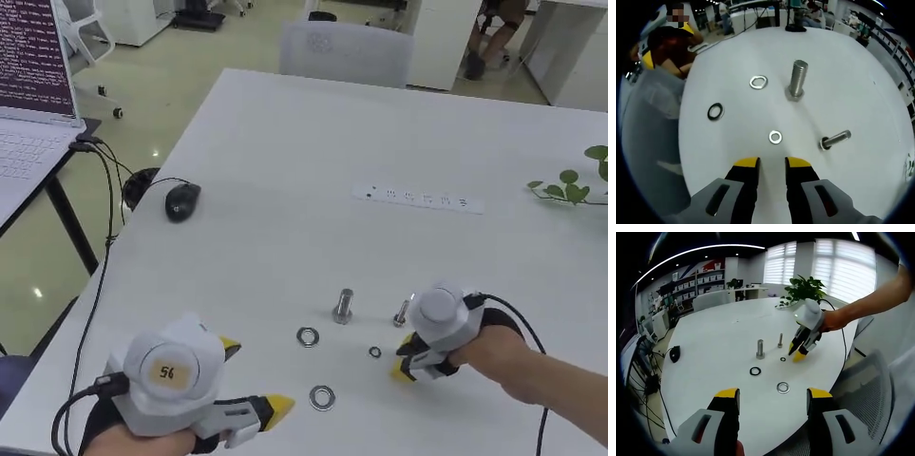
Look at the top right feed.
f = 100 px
The depth at the large bolt near (796, 79) is 12.4 centimetres.
The depth at the small washer near (775, 137) is 13.8 centimetres.
The real-world width of the small washer near (775, 137) is close to 1.9 centimetres.
